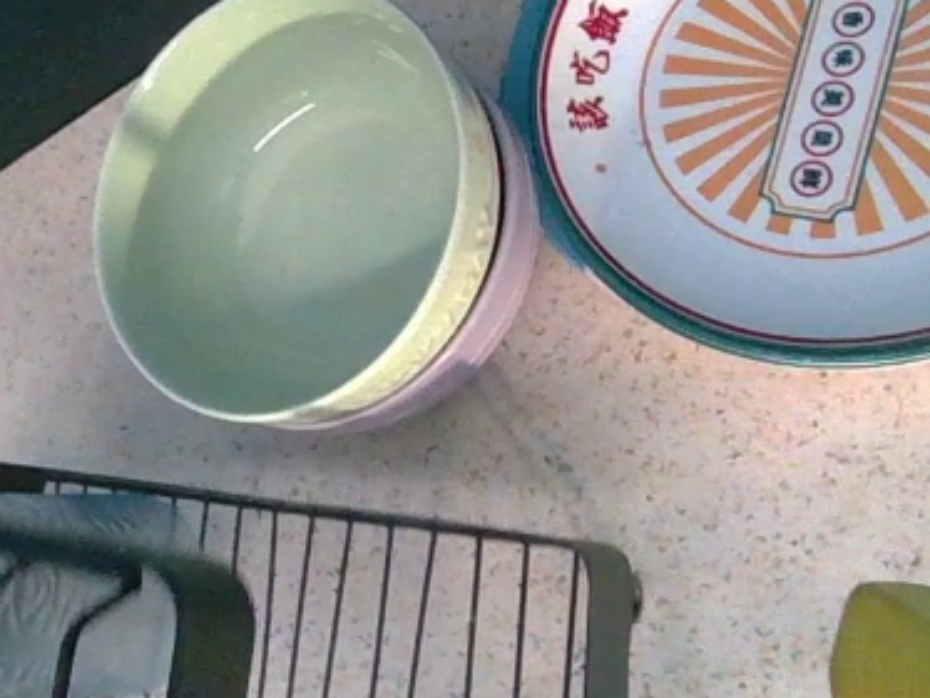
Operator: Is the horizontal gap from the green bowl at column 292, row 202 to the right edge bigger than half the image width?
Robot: yes
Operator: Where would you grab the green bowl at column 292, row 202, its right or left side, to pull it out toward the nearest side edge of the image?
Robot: left
